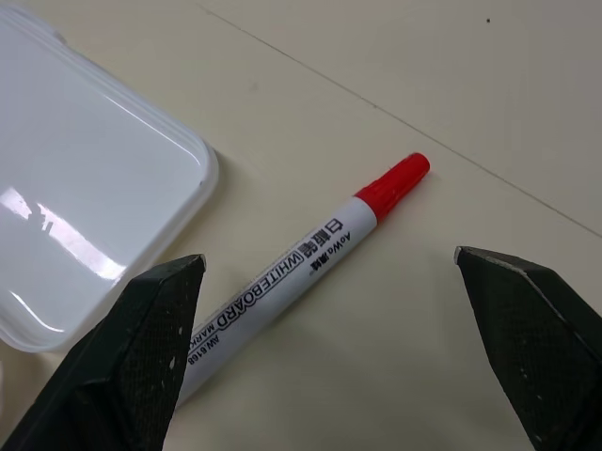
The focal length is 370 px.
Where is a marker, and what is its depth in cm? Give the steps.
Position in the image: (308, 260)
Endpoints: (280, 258), (308, 288)
Apparent span = √((308 − 280)² + (288 − 258)²) = 41 px
Real span ≈ 1.3 cm
Depth = focal length × real span ÷ apparent span = 370 × 1.3 ÷ 41 = 11.7 cm
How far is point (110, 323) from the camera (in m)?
0.063
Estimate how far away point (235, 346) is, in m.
0.112
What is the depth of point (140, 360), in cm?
6.3
